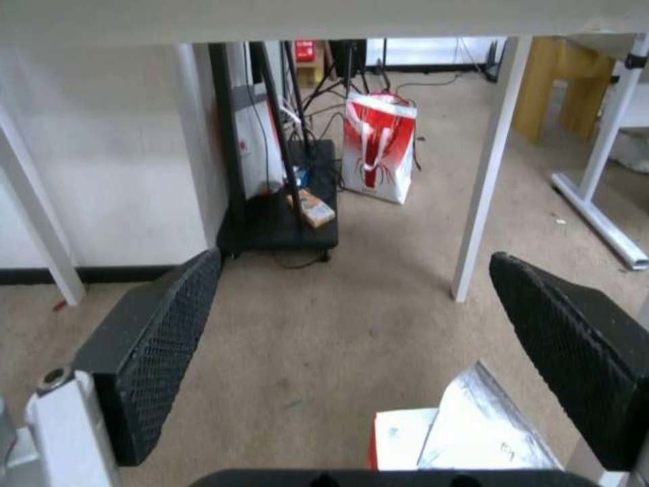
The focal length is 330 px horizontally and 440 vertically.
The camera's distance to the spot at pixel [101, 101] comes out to 33 inches.
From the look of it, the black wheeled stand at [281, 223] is 46 inches from the camera.
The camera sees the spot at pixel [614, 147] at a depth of 65 inches.
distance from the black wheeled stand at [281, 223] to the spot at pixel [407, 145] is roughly 22 inches
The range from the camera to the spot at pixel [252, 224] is 46 inches.
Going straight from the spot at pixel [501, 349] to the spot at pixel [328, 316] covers 19 inches.
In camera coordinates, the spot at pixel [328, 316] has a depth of 39 inches.
